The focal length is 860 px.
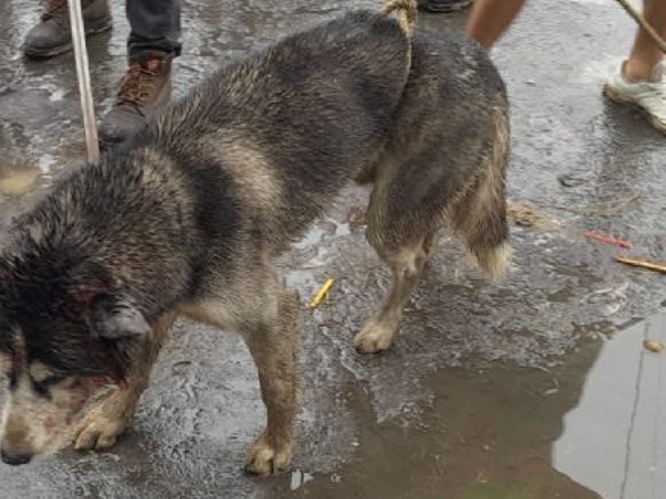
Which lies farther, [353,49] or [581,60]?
[581,60]

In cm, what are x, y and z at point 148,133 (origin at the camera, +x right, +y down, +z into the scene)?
(-54, -34, 247)

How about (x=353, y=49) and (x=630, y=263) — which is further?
(x=630, y=263)

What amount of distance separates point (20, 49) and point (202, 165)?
2.56 m

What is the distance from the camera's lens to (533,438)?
112 inches

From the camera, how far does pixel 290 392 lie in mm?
2546

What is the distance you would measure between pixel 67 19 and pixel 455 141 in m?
2.54

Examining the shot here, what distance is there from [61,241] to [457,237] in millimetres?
1607

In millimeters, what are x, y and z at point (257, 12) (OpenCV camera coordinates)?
(-439, -1378, 4938)

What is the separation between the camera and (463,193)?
9.63 feet

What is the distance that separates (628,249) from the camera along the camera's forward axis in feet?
11.9

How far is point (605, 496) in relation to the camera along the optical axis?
107 inches

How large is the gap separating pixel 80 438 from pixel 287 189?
998 millimetres

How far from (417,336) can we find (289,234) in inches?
30.2

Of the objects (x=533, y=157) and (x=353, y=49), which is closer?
(x=353, y=49)

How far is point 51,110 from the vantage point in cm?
400

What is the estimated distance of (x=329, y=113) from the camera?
2.63 metres

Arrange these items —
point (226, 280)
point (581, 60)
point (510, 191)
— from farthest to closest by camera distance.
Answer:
point (581, 60) → point (510, 191) → point (226, 280)

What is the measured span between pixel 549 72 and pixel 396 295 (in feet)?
7.00

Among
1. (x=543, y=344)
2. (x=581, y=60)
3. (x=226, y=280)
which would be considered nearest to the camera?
(x=226, y=280)

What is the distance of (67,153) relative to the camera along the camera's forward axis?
12.3ft

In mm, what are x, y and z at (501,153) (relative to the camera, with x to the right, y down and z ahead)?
(565, -331, 3020)

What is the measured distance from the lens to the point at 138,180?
2251mm
